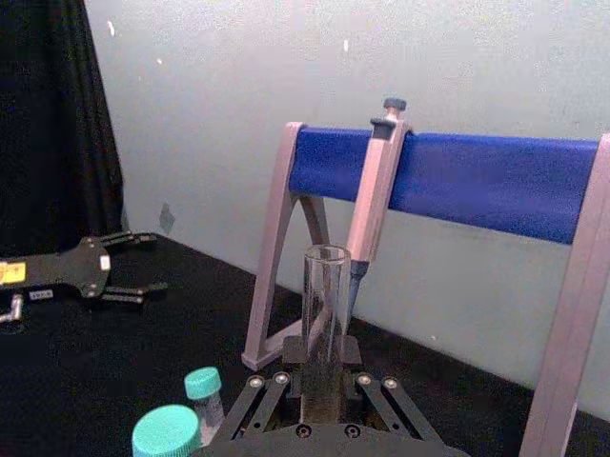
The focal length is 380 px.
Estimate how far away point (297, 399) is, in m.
0.132
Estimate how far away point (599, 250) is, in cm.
22.6
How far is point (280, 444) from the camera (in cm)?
9.7
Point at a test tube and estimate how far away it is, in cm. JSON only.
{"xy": [327, 261], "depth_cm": 12.7}
